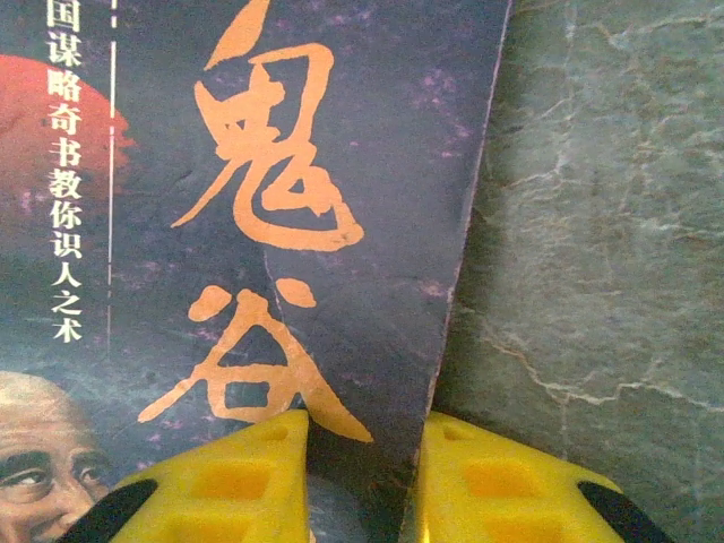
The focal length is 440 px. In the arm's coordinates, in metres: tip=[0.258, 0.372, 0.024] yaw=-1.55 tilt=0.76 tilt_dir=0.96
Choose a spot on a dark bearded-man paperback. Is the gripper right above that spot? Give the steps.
Dark bearded-man paperback: pixel (238, 180)
Where the gripper would land: (368, 434)
Error right in the picture ≈ -0.018 m
Error up in the picture ≈ 0.053 m
Picture right, in the arm's axes = (cos(yaw), sin(yaw)) = (cos(-1.55), sin(-1.55)) = (0.021, -1.000)
Picture up, in the arm's axes = (-sin(yaw), cos(yaw)) = (1.000, 0.021)
Move = error right × picture right + error up × picture up = -0.018 × (0.021, -1.000) + 0.053 × (1.000, 0.021) = (0.053, 0.019) m
Goal = tip + move = (0.258, 0.372) + (0.053, 0.019) = (0.311, 0.391) m
Length of the move = √(0.053² + 0.019²) = 0.056 m
Lined up (within 0.02 m)? 0.056 ≥ 0.02, so no
